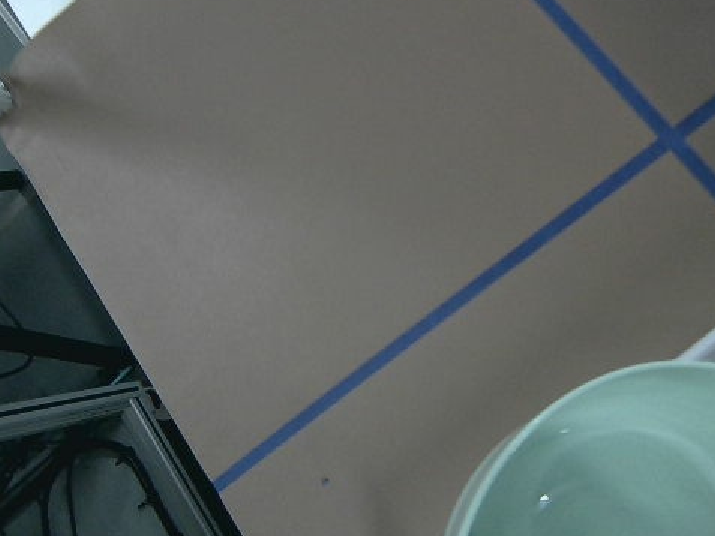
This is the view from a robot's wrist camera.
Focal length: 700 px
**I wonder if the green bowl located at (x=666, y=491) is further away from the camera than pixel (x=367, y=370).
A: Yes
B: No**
B: No

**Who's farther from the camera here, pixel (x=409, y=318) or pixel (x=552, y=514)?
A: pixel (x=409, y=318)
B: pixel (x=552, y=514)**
A: pixel (x=409, y=318)

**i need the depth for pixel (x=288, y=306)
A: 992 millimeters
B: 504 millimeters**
B: 504 millimeters

